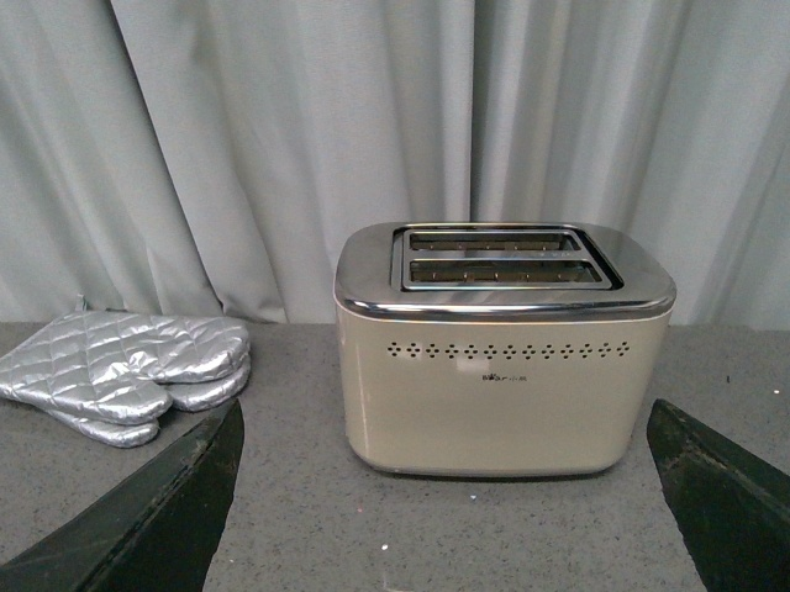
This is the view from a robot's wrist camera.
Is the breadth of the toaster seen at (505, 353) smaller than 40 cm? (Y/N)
Y.
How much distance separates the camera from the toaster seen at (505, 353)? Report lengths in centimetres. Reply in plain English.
The toaster seen at (505, 353) appears at a camera distance of 34.0 cm.
